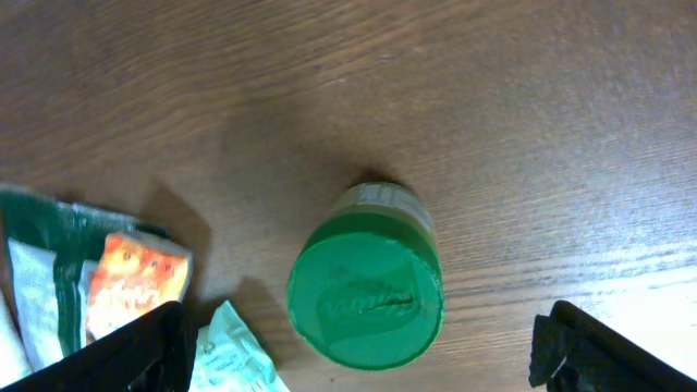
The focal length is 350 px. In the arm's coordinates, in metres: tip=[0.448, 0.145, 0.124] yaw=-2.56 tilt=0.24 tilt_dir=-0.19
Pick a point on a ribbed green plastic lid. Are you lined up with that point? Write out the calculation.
Ribbed green plastic lid: at (366, 303)
Where the gripper would land: (365, 256)
Error right in the image ≈ 0.001 m
Error up in the image ≈ -0.020 m
Image right, in the arm's axes = (cos(yaw), sin(yaw)) = (cos(-2.56), sin(-2.56)) = (-0.836, -0.549)
Image up, in the arm's axes = (-sin(yaw), cos(yaw)) = (0.549, -0.836)
Move = error right × image right + error up × image up = 0.001 × (-0.836, -0.549) + (-0.020) × (0.549, -0.836) = (-0.012, 0.016) m
Target = tip + move = (0.448, 0.145) + (-0.012, 0.016) = (0.436, 0.161) m
Distance to move = √((-0.012)² + 0.016²) = 0.02000 m
Lined up (within 0.02 m)? 0.02000 ≥ 0.02, so no
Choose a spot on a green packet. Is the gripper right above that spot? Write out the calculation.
Green packet: at (54, 230)
Where the gripper would land: (365, 256)
Error right in the image ≈ -0.244 m
Error up in the image ≈ -0.036 m, after correcting for the viewing angle (in raw pixels, the point is above the landing spot)
Image right, in the arm's axes = (cos(yaw), sin(yaw)) = (cos(-2.56), sin(-2.56)) = (-0.836, -0.549)
Image up, in the arm's axes = (-sin(yaw), cos(yaw)) = (0.549, -0.836)
Move = error right × image right + error up × image up = -0.244 × (-0.836, -0.549) + (-0.036) × (0.549, -0.836) = (0.184, 0.164) m
Target = tip + move = (0.448, 0.145) + (0.184, 0.164) = (0.632, 0.309) m
Distance to move = √(0.184² + 0.164²) = 0.246 m
Lined up (within 0.02 m)? 0.246 ≥ 0.02, so no
